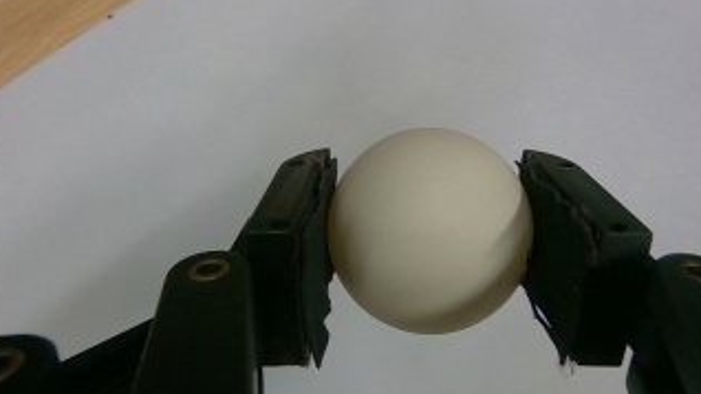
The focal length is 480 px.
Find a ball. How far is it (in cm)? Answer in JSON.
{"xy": [428, 223], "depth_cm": 7.5}
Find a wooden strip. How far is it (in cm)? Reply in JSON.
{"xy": [3, 14], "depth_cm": 27.5}
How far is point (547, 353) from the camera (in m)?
0.224
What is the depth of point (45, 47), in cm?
27.2
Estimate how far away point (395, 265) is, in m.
0.079
